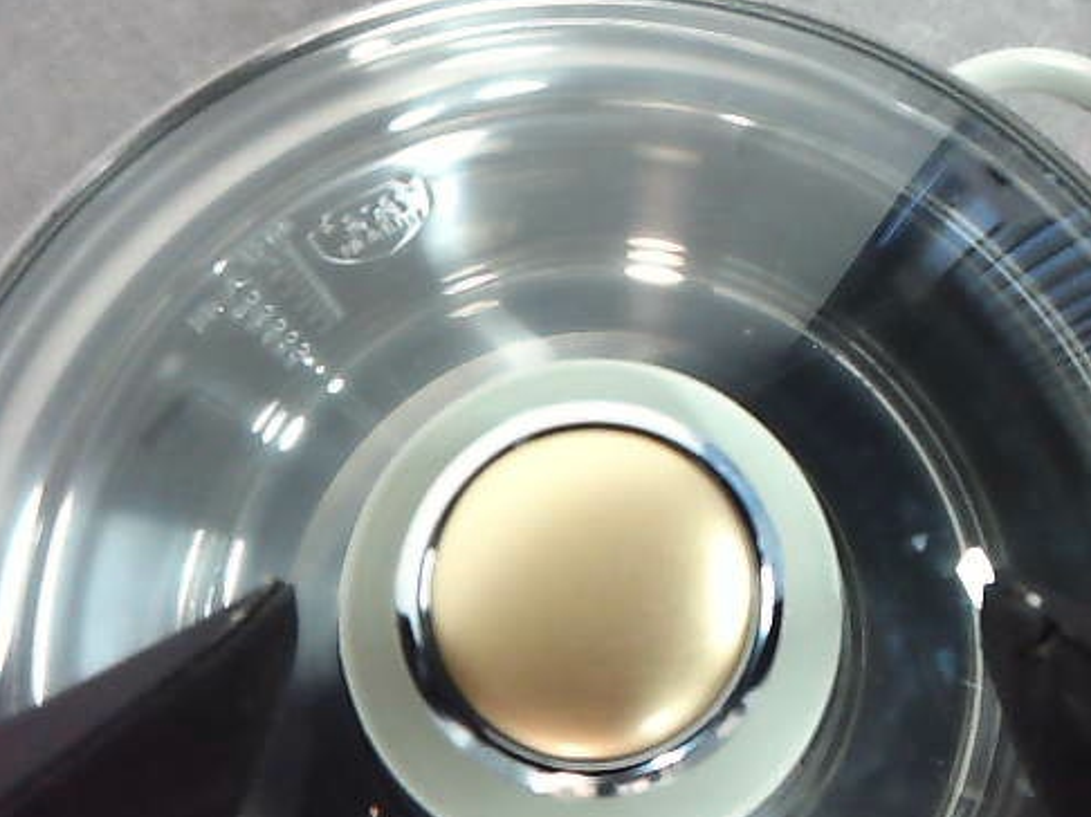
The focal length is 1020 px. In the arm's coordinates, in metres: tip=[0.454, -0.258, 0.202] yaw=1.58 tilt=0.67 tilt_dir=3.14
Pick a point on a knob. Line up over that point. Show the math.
Knob: pixel (591, 591)
Going straight down, the gripper lands at: (640, 609)
Offset right in the picture ~ -0.006 m
Offset up in the picture ~ 0.001 m
Picture right, in the arm's axes = (cos(yaw), sin(yaw)) = (cos(1.58), sin(1.58)) = (-0.009, 1.000)
Picture up, in the arm's axes = (-sin(yaw), cos(yaw)) = (-1.000, -0.009)
Move = offset right * picture right + offset up * picture up = -0.006 * (-0.009, 1.000) + 0.001 * (-1.000, -0.009) = (-0.001, -0.006) m
Target = tip + move = (0.454, -0.258) + (-0.001, -0.006) = (0.453, -0.264) m
Length of the move = sqrt((-0.001)**2 + (-0.006)**2) = 0.006 m
Already lined up (within 0.02 m)? 0.006 < 0.02, so yes
